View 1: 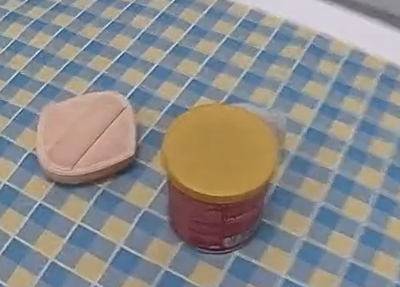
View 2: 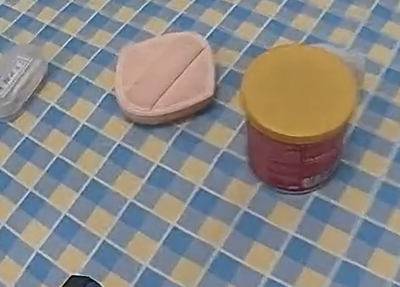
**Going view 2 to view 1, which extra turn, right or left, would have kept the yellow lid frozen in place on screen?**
left

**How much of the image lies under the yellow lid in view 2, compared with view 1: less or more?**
more

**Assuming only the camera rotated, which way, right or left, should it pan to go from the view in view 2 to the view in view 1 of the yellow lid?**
right

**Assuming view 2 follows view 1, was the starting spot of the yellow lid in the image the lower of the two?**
yes

